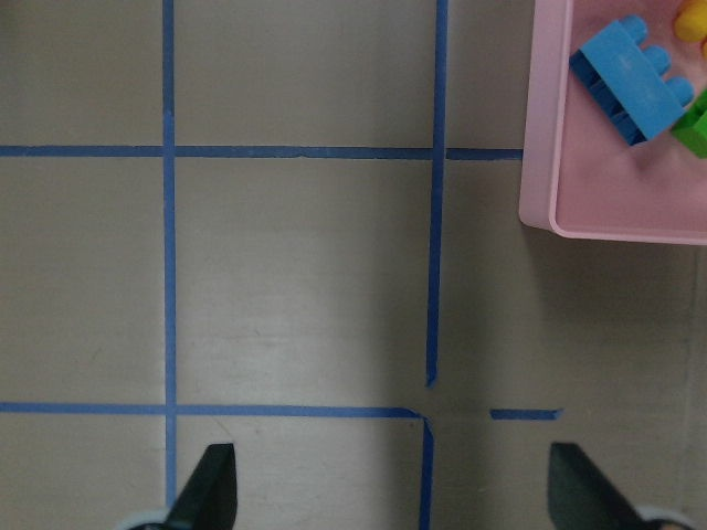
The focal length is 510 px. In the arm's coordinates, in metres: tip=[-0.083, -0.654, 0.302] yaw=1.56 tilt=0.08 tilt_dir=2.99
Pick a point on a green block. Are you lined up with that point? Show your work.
Green block: pixel (690, 127)
Going straight down, the gripper lands at: (369, 318)
Error right in the image ≈ 0.270 m
Error up in the image ≈ 0.160 m
Image right, in the arm's axes = (cos(yaw), sin(yaw)) = (cos(1.56), sin(1.56)) = (0.011, 1.000)
Image up, in the arm's axes = (-sin(yaw), cos(yaw)) = (-1.000, 0.011)
Move = error right × image right + error up × image up = 0.270 × (0.011, 1.000) + 0.160 × (-1.000, 0.011) = (-0.157, 0.272) m
New position = tip + move = (-0.083, -0.654) + (-0.157, 0.272) = (-0.240, -0.382) m
Distance to move = √((-0.157)² + 0.272²) = 0.314 m
Lined up (within 0.02 m)? 0.314 ≥ 0.02, so no
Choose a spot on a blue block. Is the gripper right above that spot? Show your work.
Blue block: pixel (620, 72)
Going straight down, the gripper lands at: (369, 318)
Error right in the image ≈ 0.204 m
Error up in the image ≈ 0.202 m
Image right, in the arm's axes = (cos(yaw), sin(yaw)) = (cos(1.56), sin(1.56)) = (0.011, 1.000)
Image up, in the arm's axes = (-sin(yaw), cos(yaw)) = (-1.000, 0.011)
Move = error right × image right + error up × image up = 0.204 × (0.011, 1.000) + 0.202 × (-1.000, 0.011) = (-0.200, 0.206) m
New position = tip + move = (-0.083, -0.654) + (-0.200, 0.206) = (-0.283, -0.448) m
Distance to move = √((-0.200)² + 0.206²) = 0.287 m
Lined up (within 0.02 m)? 0.287 ≥ 0.02, so no
